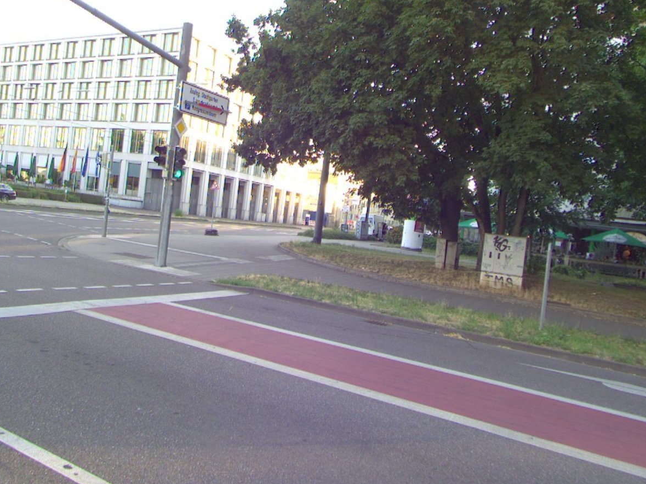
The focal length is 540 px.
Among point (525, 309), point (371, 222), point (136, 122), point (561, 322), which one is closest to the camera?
point (561, 322)

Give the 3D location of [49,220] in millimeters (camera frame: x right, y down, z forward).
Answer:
(-13032, -986, 24423)

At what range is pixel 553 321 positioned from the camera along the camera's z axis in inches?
517

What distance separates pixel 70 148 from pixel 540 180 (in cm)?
7461

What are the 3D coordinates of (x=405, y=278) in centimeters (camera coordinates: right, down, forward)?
(249, 109, 1711)

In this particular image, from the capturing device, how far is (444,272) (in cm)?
1871

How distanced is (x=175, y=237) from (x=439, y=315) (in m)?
16.4

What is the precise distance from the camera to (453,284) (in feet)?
54.8

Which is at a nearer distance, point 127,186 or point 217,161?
point 127,186

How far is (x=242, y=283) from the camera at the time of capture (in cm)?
1252

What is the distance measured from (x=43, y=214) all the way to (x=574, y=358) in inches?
1013

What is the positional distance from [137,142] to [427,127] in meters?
60.5

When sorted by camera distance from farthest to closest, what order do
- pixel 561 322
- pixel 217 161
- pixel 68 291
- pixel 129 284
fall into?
pixel 217 161
pixel 561 322
pixel 129 284
pixel 68 291

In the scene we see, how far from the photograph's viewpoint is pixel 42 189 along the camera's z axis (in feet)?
206

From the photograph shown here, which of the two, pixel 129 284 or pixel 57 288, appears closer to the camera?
pixel 57 288

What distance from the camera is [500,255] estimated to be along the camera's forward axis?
16.5m

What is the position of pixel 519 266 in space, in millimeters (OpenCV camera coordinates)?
(5546, 653, 16287)

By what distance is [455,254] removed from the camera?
65.5 ft

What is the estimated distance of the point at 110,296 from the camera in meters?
8.89

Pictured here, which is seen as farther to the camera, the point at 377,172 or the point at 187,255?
the point at 187,255

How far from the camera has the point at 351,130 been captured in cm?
1419

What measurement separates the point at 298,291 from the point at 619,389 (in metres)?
6.53

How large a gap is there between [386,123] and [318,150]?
4.56 metres
